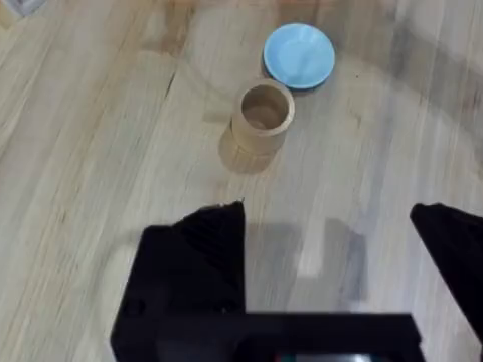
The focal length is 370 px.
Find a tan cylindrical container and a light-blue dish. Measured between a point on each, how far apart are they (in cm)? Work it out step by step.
Tan cylindrical container: at (265, 109), depth ≈ 37.9 cm
Light-blue dish: at (299, 54), depth ≈ 41.0 cm
Gap in the image plane ≈ 7.8 cm
Depth gap = 41.0 - 37.9 = 3.1 cm
Total distance = sqrt(gap in the image plane^2 + depth gap^2) = sqrt(7.8^2 + 3.1^2) = 8.4 cm
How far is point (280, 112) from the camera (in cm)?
36.8
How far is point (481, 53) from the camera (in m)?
0.433
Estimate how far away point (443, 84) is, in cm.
42.1
